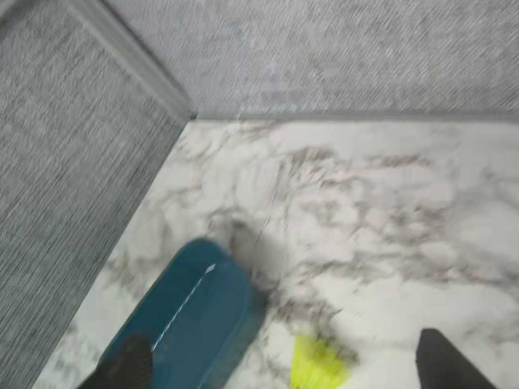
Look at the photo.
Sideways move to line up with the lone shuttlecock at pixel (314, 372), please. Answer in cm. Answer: About 3.2 centimeters right, I think.
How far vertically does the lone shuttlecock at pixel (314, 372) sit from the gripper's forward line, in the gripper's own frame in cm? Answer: 23.2 centimeters down relative to the gripper axis.
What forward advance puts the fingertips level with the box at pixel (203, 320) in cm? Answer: Roughly 27.5 centimeters.
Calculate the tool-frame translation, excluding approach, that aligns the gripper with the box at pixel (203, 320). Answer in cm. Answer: The gripper should go 12.1 centimeters left and 31.3 centimeters down.
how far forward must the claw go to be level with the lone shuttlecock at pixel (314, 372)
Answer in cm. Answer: About 14.7 centimeters along the axis.
